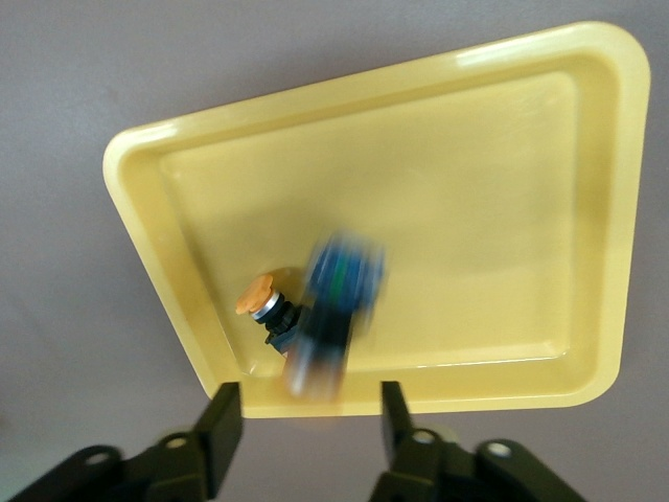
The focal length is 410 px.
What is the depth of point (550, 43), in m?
0.204
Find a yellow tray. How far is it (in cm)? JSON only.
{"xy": [486, 161], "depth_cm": 25.9}
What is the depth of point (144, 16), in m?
0.250
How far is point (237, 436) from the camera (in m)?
0.151
